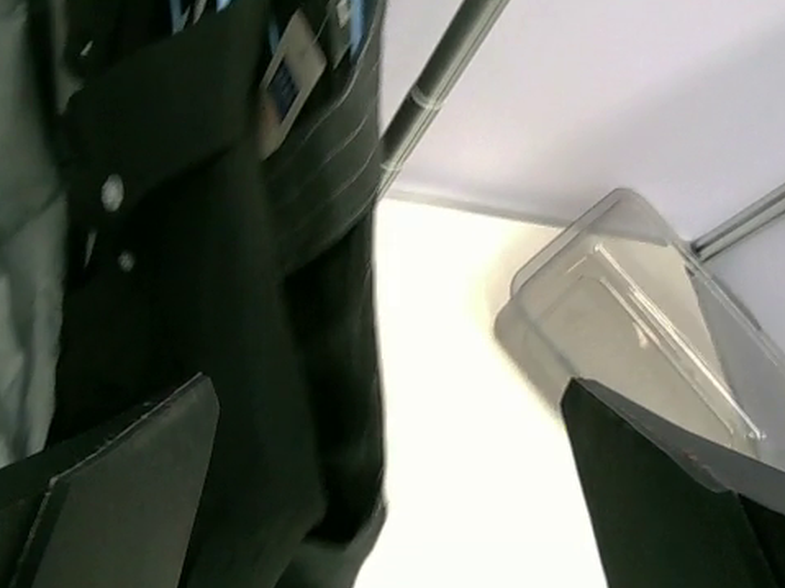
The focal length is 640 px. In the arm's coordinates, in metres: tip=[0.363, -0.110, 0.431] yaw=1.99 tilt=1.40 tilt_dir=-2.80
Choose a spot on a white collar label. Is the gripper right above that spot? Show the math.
White collar label: pixel (294, 72)
Where the gripper would land: (157, 583)
Gap right in the image ~ -0.027 m (as if seen from straight overhead; perspective puts the point's pixel right of the landing spot)
Gap up in the image ~ 0.126 m
Image right, in the arm's axes = (cos(yaw), sin(yaw)) = (cos(1.99), sin(1.99)) = (-0.407, 0.913)
Image up, in the arm's axes = (-sin(yaw), cos(yaw)) = (-0.913, -0.407)
Move = gap right * image right + gap up * image up = -0.027 * (-0.407, 0.913) + 0.126 * (-0.913, -0.407) = (-0.104, -0.076) m
Target = tip + move = (0.363, -0.110) + (-0.104, -0.076) = (0.259, -0.186) m
Distance to move = sqrt((-0.104)**2 + (-0.076)**2) = 0.129 m
Lined up (within 0.02 m)? 0.129 >= 0.02, so no
